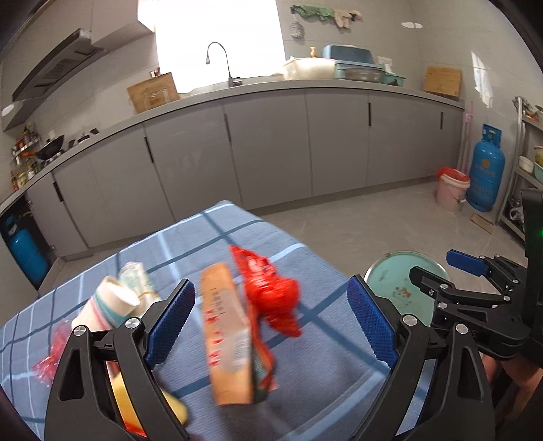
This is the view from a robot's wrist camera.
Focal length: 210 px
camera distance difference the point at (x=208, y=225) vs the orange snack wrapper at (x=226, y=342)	22.4 centimeters.
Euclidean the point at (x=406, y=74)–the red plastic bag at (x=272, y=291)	238.2 centimeters.
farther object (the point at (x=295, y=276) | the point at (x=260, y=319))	The point at (x=295, y=276).
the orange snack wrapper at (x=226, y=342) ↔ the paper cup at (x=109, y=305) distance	13.6 centimeters.
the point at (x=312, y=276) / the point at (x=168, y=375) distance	22.0 centimeters.
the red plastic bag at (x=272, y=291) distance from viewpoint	19.4 centimeters.
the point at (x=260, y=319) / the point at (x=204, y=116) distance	99.2 centimeters.
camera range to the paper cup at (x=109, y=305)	16.6 centimeters.
